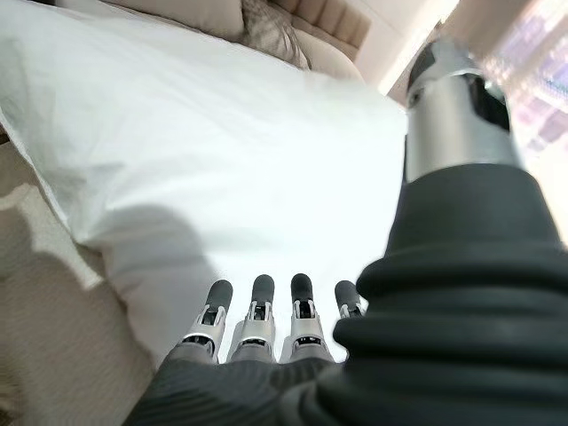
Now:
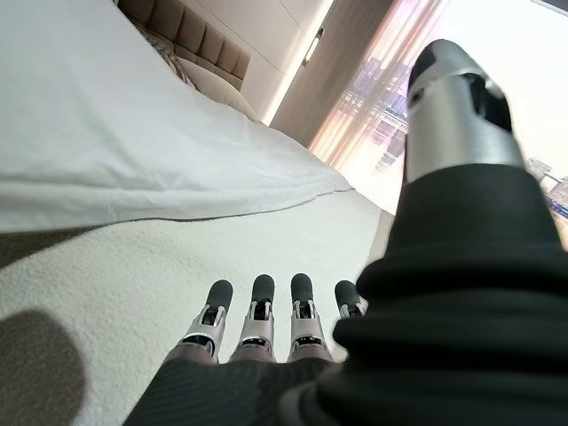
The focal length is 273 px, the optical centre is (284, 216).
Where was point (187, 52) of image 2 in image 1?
[304, 23]
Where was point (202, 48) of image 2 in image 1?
[321, 17]
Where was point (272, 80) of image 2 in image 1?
[394, 48]
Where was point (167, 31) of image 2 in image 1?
[287, 3]
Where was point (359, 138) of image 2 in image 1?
hidden
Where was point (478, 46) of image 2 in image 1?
out of view
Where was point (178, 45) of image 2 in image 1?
[297, 16]
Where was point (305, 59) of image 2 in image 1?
[440, 22]
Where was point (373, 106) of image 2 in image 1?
[525, 76]
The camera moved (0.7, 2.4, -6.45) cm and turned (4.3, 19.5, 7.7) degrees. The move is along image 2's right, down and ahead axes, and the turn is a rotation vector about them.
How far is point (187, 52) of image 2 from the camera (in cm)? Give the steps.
Match in image 1: (304, 23)
Lens distortion: small
Without the rotation = (304, 23) rotated by (-4.3, -19.5, -7.7) degrees = (186, 49)
Shift in y = 49 - 52 = -3 px, too small to triangulate
Estimated depth ≈ 178.6 cm
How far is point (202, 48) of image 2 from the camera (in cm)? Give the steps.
Match in image 1: (321, 17)
Lens distortion: small
Without the rotation = (321, 17) rotated by (-4.3, -19.5, -7.7) degrees = (202, 45)
Shift in y = 45 - 48 = -3 px, too small to triangulate
Estimated depth ≈ 185.9 cm
